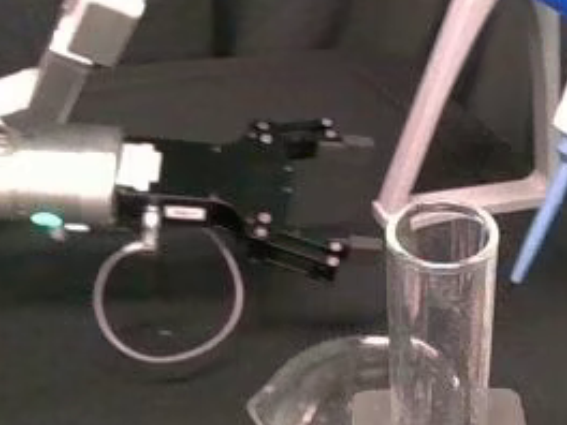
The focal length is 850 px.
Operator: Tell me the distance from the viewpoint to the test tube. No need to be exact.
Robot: approx. 13 cm
